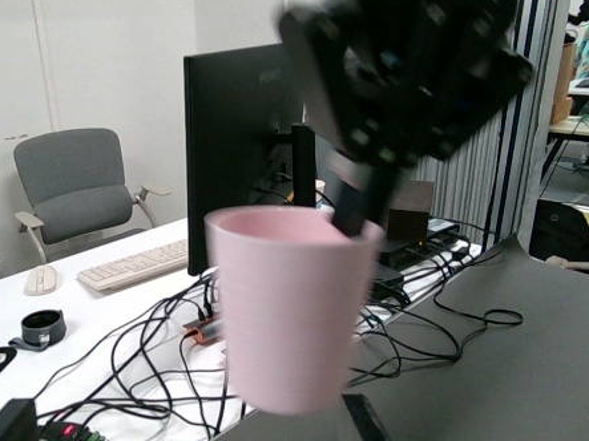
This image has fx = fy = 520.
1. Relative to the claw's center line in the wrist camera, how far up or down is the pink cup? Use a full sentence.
In the wrist camera image, the vertical offset of the pink cup from the gripper's pointing line is 34 millimeters up.
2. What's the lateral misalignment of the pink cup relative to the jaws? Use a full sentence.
The arm's lateral step to align the jaws with the pink cup is 43 millimeters to the right.
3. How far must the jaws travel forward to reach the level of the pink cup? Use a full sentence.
Counting only the direction the gripper points, the pink cup is ahead of the jaw tips by 81 millimeters.
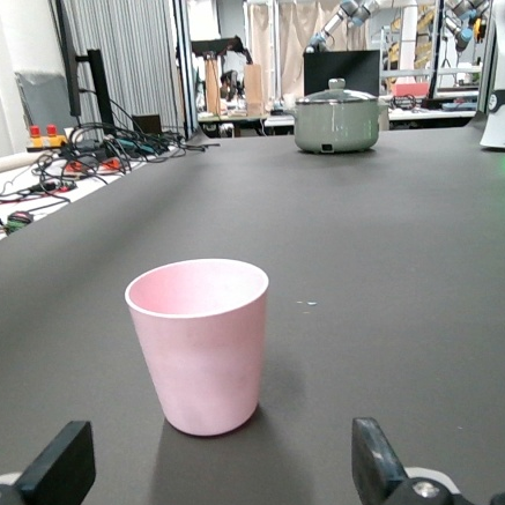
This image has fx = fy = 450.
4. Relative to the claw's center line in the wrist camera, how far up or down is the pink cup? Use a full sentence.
In the wrist camera image, the vertical offset of the pink cup from the gripper's pointing line is 19 millimeters up.
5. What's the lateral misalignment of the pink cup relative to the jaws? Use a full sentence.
The arm's lateral step to align the jaws with the pink cup is 11 millimeters to the left.
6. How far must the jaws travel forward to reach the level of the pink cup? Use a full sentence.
Counting only the direction the gripper points, the pink cup is ahead of the jaw tips by 61 millimeters.
